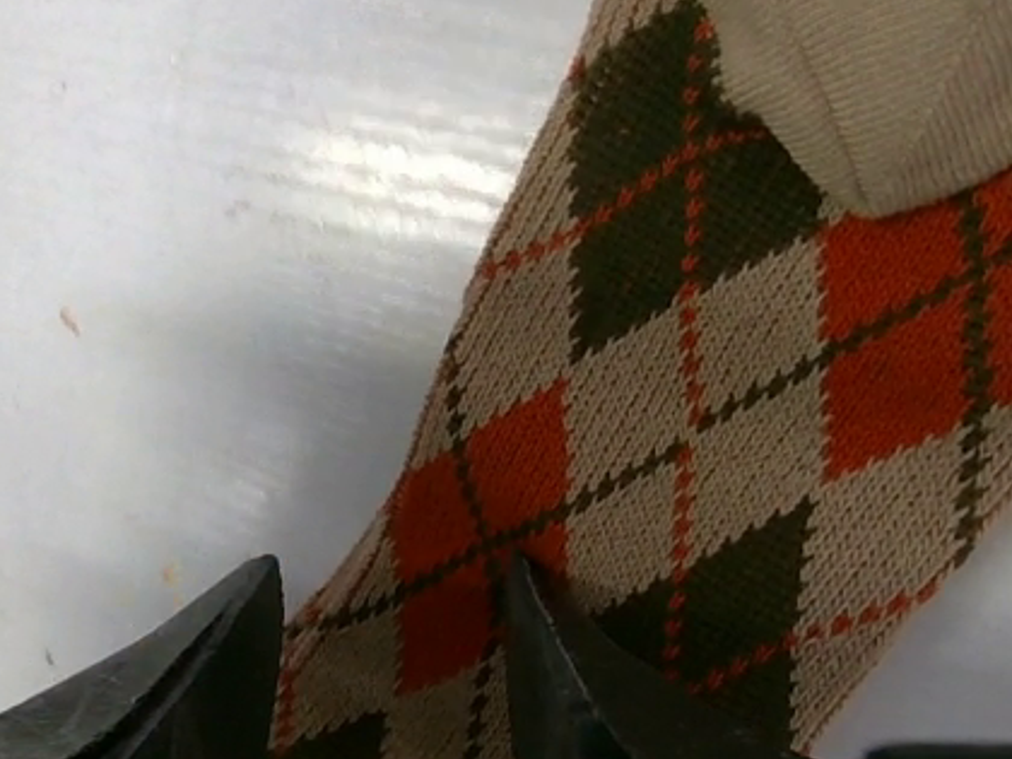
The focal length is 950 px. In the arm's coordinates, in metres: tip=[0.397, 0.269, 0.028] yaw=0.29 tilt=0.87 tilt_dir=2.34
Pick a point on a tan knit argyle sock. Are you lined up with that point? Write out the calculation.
Tan knit argyle sock: pixel (750, 406)
Where the gripper would land if it went straight down: (403, 579)
Gap right in the picture: about 0.052 m
Gap up in the picture: about 0.029 m
Picture right, in the arm's axes = (cos(yaw), sin(yaw)) = (cos(0.29), sin(0.29)) = (0.958, 0.286)
Picture up, in the arm's axes = (-sin(yaw), cos(yaw)) = (-0.286, 0.958)
Move = gap right * picture right + gap up * picture up = 0.052 * (0.958, 0.286) + 0.029 * (-0.286, 0.958) = (0.042, 0.043) m
Goal = tip + move = (0.397, 0.269) + (0.042, 0.043) = (0.439, 0.312) m
Distance to move = sqrt(0.042^2 + 0.043^2) = 0.060 m
Lined up (within 0.02 m)? 0.060 >= 0.02, so no
